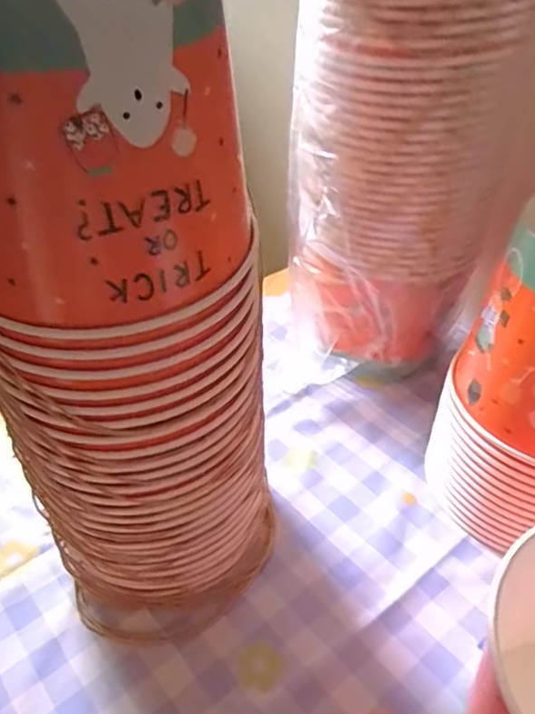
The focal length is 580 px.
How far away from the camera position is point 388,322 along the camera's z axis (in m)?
0.522

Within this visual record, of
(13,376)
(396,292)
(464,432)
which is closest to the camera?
(13,376)

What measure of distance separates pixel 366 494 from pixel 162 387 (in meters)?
0.259

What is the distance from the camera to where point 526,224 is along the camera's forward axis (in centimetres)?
37.2

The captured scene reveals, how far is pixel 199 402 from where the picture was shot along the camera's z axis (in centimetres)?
31.2

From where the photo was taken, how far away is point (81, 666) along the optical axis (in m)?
0.370

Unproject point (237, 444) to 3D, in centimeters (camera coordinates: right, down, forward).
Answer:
(-2.0, 5.6, 35.9)

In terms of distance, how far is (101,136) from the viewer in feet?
0.702

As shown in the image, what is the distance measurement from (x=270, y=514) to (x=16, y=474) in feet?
0.746

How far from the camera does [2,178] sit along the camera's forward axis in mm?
213

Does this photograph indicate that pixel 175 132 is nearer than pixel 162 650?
Yes

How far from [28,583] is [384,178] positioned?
39.9cm

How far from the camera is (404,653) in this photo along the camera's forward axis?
382mm

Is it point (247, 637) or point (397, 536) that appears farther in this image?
point (397, 536)

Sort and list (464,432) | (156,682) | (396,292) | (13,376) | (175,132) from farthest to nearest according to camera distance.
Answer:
(396,292) → (464,432) → (156,682) → (13,376) → (175,132)

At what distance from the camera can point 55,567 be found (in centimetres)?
42.2

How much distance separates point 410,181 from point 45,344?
0.969ft

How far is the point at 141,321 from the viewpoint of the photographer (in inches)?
10.39

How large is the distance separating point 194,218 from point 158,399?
0.314 ft

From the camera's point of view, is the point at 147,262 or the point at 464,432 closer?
the point at 147,262

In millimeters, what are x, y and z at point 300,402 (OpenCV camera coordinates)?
(32, 46, 565)

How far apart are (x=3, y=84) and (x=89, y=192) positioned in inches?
1.77

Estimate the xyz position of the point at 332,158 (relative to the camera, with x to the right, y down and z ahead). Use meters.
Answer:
(0.047, -0.144, 0.435)
